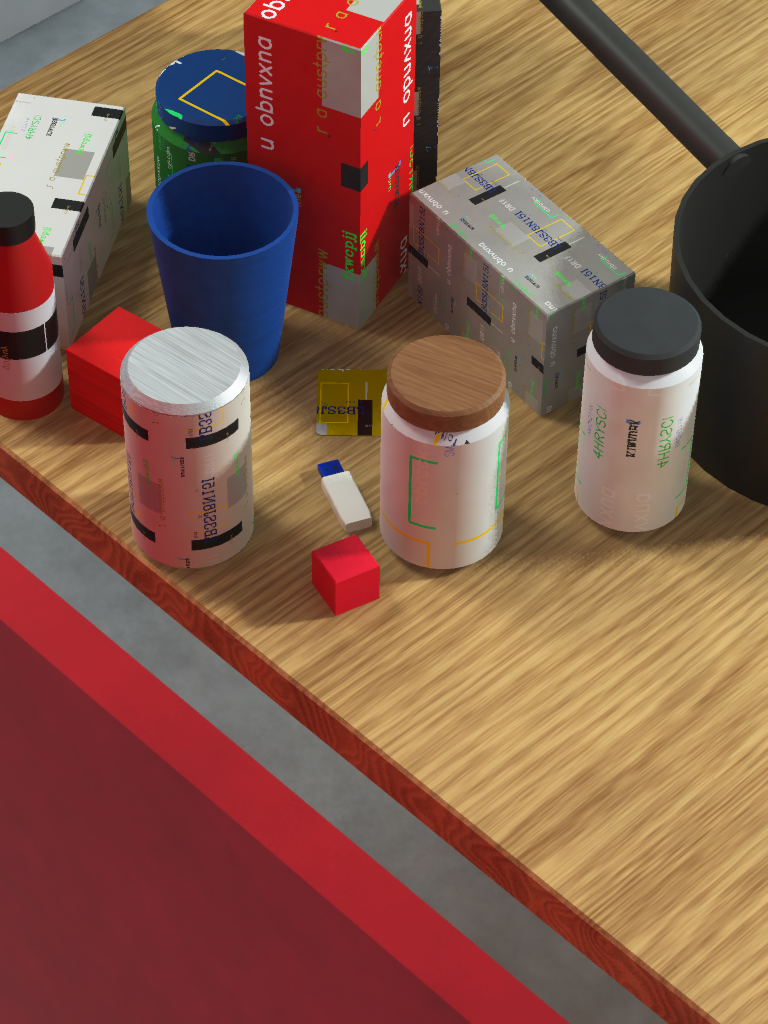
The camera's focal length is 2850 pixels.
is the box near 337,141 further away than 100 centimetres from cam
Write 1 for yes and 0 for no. 1
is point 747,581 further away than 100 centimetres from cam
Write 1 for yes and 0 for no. 1
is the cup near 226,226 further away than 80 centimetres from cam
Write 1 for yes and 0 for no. 1
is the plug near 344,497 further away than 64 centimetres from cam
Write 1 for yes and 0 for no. 1
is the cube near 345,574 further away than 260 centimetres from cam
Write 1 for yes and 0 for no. 0
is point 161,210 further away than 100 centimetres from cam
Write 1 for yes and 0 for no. 1
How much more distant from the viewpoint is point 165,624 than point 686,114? It's 96 centimetres farther away.
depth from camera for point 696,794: It's about 142 centimetres away.
